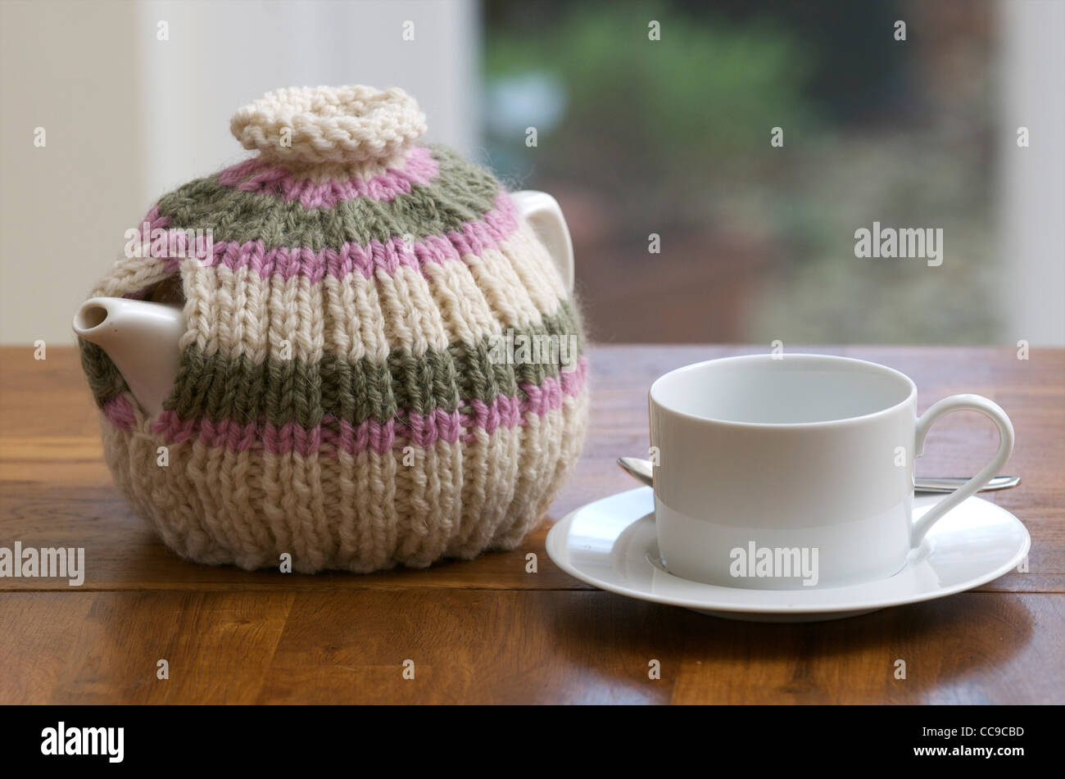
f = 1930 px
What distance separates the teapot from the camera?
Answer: about 61.5 centimeters
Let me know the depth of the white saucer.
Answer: about 61.9 centimeters
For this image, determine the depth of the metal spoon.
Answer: about 68.5 centimeters
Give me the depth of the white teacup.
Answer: about 58.7 centimeters
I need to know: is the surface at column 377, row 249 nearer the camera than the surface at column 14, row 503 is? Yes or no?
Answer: yes
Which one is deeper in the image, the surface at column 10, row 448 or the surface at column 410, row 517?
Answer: the surface at column 10, row 448
